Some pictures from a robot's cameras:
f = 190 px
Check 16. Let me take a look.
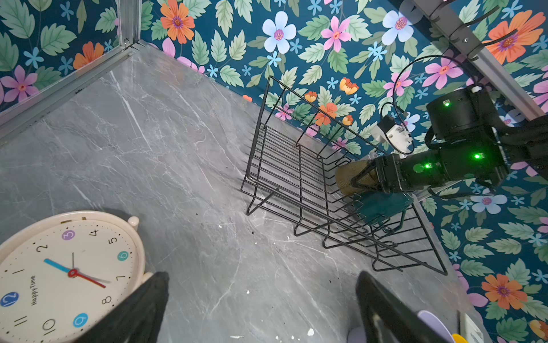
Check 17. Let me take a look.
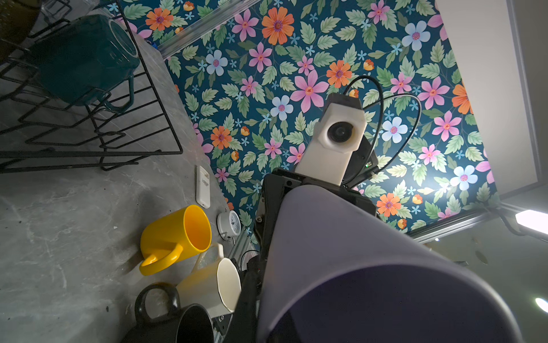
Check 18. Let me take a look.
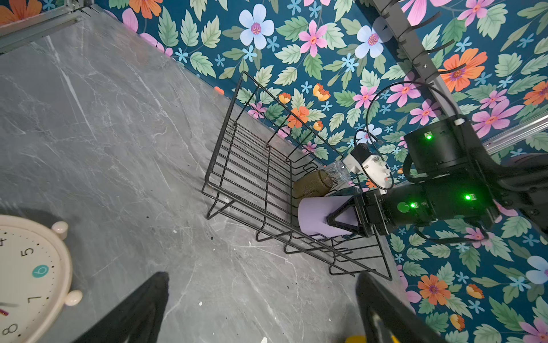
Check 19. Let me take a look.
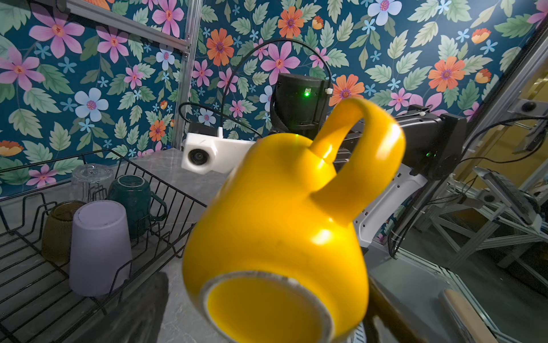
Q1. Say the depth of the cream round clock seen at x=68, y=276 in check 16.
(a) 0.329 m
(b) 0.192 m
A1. (b)

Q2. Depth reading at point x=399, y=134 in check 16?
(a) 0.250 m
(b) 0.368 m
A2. (b)

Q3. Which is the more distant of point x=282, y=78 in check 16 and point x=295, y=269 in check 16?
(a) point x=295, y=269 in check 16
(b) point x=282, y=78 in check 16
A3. (b)

